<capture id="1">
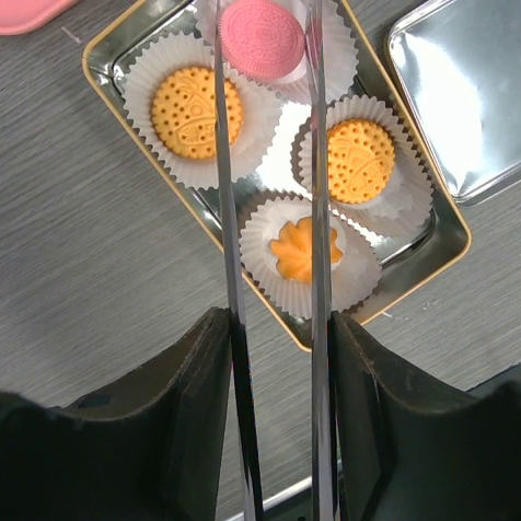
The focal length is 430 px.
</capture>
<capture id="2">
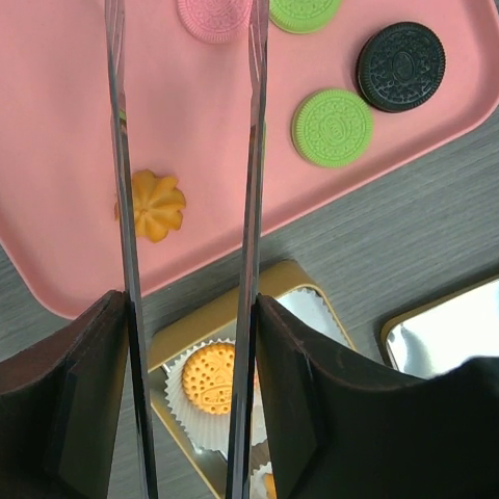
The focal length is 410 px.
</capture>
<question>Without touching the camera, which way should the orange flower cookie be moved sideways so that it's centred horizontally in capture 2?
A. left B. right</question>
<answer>B</answer>
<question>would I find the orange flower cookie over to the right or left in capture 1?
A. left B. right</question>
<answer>B</answer>
